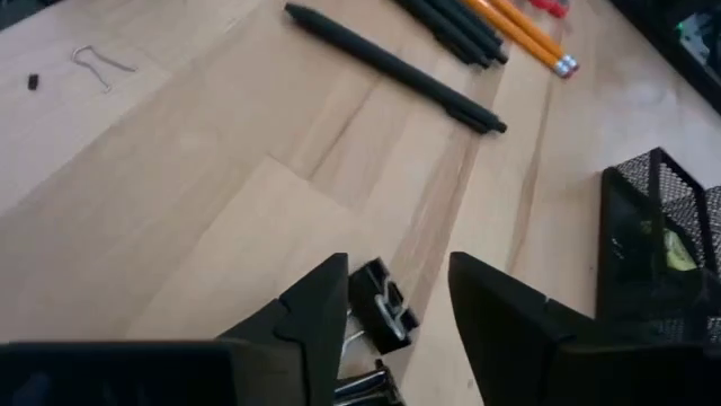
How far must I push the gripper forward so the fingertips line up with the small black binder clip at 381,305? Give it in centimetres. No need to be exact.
It's 2 cm.

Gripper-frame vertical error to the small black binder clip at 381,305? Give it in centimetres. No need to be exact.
It's 3 cm down.

